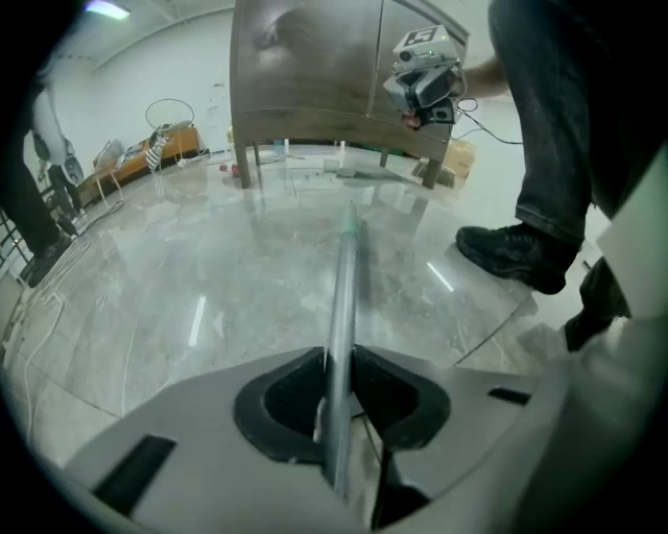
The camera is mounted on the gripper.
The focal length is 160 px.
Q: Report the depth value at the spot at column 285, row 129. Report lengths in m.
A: 0.333 meters
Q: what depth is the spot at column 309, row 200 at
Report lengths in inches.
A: 13.9 inches
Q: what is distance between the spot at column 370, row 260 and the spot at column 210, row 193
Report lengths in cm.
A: 52.3 centimeters
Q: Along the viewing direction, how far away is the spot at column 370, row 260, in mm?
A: 218 millimeters
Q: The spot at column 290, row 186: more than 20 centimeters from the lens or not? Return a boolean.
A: true
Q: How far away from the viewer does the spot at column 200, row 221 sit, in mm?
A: 256 millimeters
